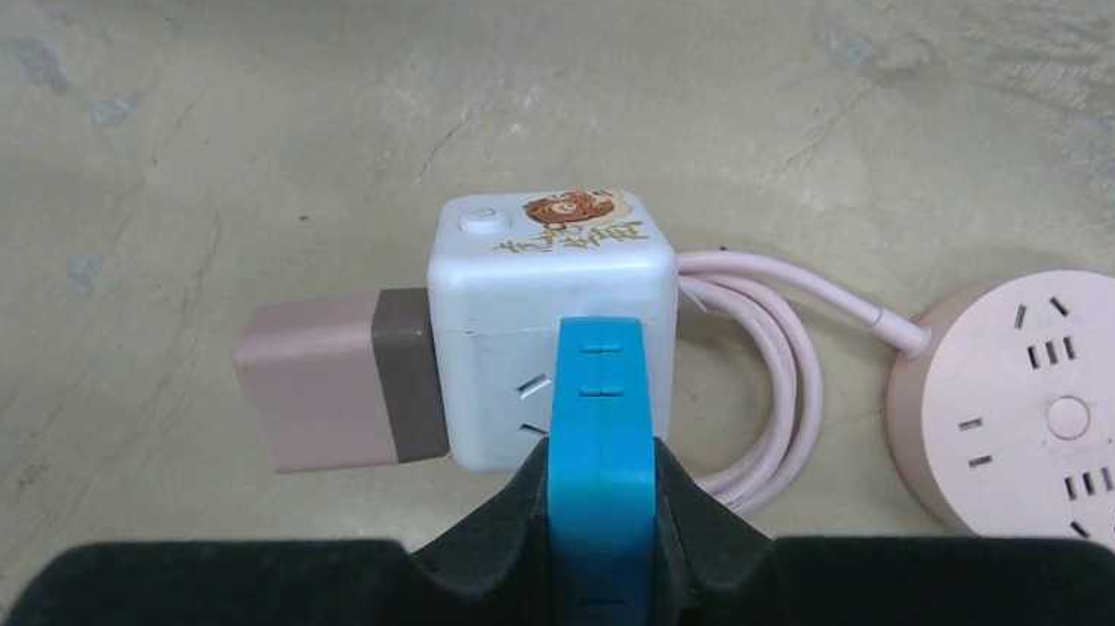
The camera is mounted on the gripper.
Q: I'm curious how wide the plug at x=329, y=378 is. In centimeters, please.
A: 4.4
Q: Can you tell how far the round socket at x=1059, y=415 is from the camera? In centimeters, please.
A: 21.7
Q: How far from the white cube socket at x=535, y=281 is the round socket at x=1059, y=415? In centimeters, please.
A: 19.1
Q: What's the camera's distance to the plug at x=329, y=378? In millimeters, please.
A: 147
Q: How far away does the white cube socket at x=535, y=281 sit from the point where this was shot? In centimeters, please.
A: 13.7
